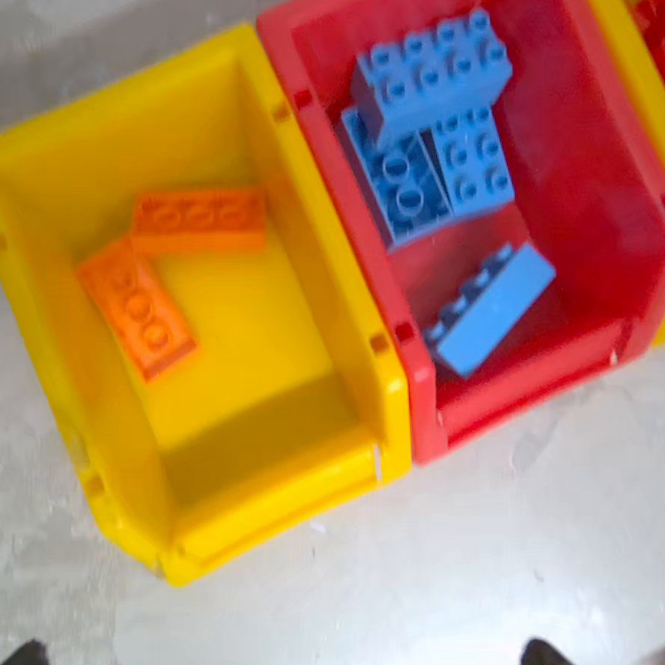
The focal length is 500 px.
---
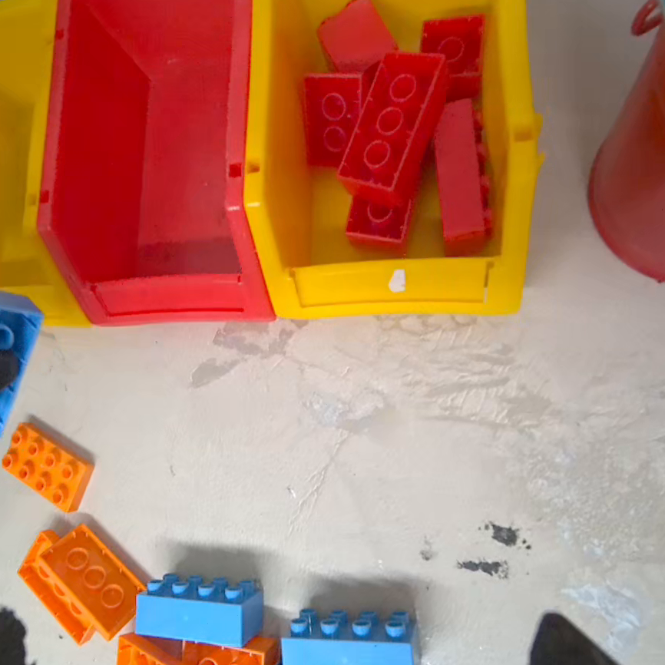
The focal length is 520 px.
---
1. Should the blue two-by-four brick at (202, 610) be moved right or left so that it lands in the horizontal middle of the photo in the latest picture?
Right
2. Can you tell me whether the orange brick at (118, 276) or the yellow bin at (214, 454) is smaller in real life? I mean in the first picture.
The orange brick
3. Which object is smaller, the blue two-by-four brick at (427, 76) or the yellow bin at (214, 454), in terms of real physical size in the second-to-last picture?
The blue two-by-four brick
